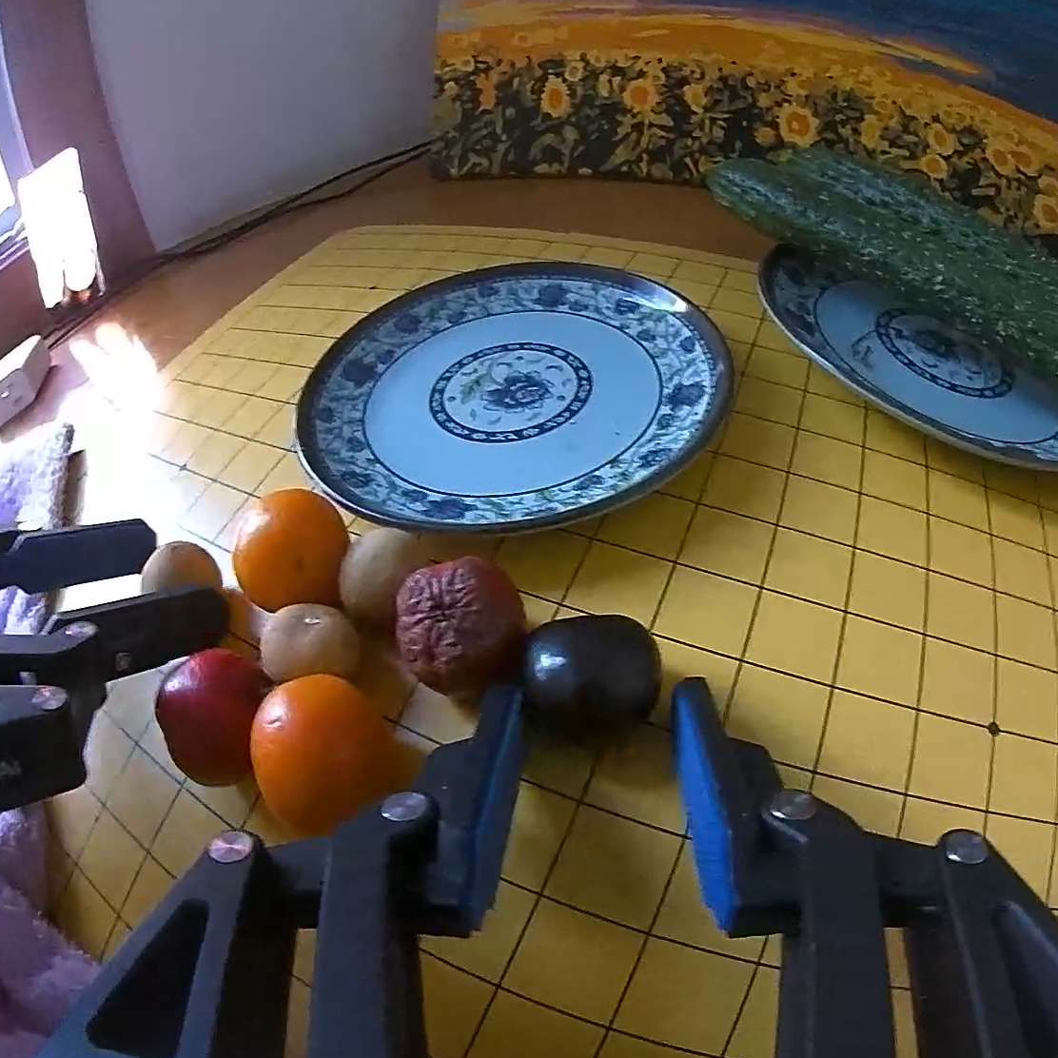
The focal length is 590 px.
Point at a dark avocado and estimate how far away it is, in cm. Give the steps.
Location: (593, 668)
Opposite edges: (524, 678), (660, 669)
Size in pixels = sqrt((660 - 524)^2 + (678 - 669)^2) = 136 px
Actual size ≈ 2.7 cm
Depth = focal length * actual size / size in pixels = 590 * 2.7 / 136 = 11.7 cm
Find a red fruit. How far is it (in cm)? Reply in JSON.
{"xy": [212, 694], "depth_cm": 10.2}
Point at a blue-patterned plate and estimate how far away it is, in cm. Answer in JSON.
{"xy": [519, 397], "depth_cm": 19.3}
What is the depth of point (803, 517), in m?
0.163
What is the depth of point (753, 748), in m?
0.099
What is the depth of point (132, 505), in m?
0.175
